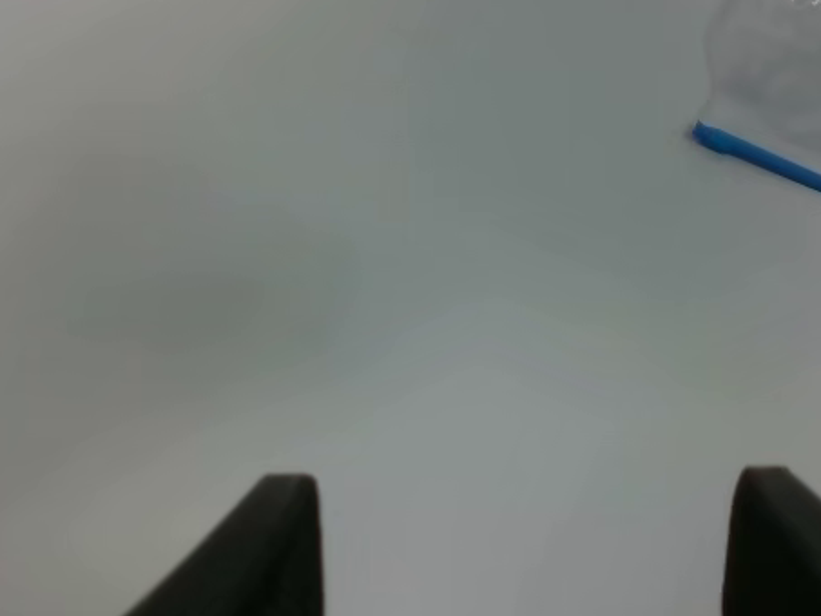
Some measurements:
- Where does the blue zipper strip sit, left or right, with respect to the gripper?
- Right.
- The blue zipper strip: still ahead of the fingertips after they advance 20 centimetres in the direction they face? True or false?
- True.
